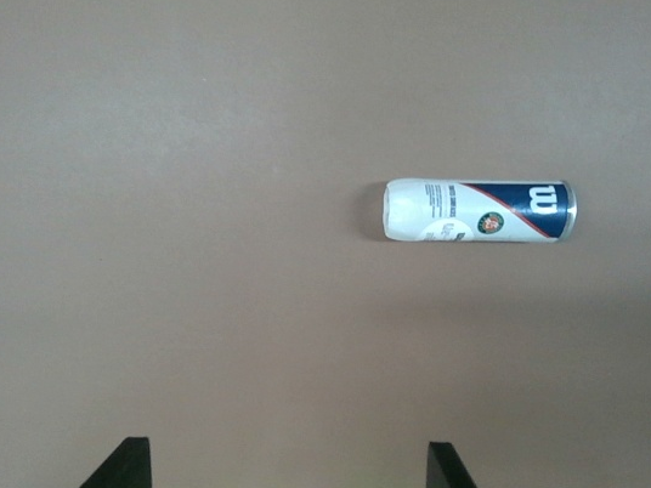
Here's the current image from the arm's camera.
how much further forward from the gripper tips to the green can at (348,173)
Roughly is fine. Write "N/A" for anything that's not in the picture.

N/A

